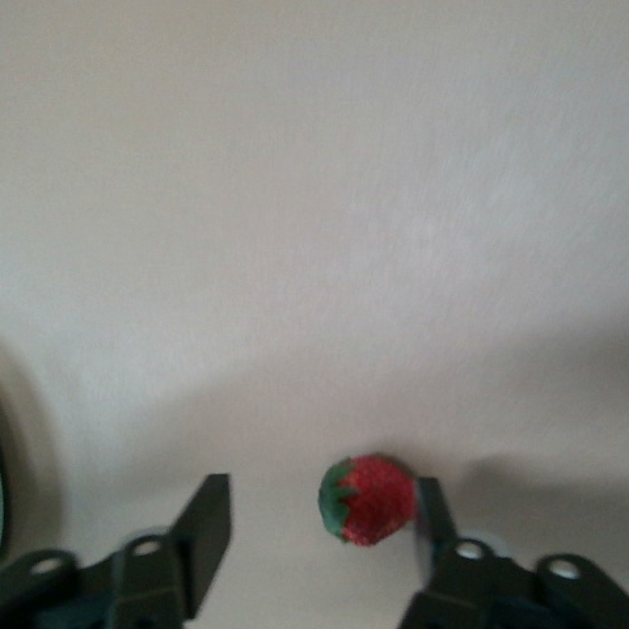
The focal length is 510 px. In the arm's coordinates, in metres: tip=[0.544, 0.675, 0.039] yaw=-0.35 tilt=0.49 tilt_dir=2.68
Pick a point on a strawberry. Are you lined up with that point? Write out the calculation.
Strawberry: pixel (368, 494)
Spot straight below the gripper: (365, 470)
Gap right in the image ≈ 0.002 m
Gap up in the image ≈ -0.007 m
Image right, in the arm's axes = (cos(yaw), sin(yaw)) = (cos(-0.35), sin(-0.35)) = (0.939, -0.343)
Image up, in the arm's axes = (-sin(yaw), cos(yaw)) = (0.343, 0.939)
Move = gap right · image right + gap up · image up = 0.002 · (0.939, -0.343) + (-0.007) · (0.343, 0.939) = (-0.001, -0.007) m
Goal = tip + move = (0.544, 0.675) + (-0.001, -0.007) = (0.543, 0.668) m
Distance to move = √((-0.001)² + (-0.007)²) = 0.007 m
Lined up (within 0.02 m)? 0.007 < 0.02, so yes
